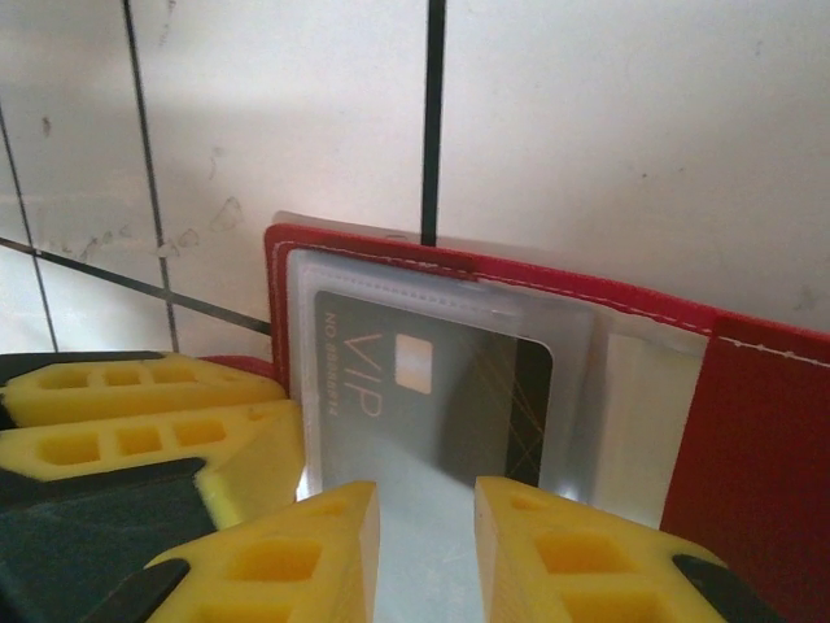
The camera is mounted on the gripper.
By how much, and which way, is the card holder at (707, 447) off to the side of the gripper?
Estimate: 4.4 centimetres right.
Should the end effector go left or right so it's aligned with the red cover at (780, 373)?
Right, judging by the image.
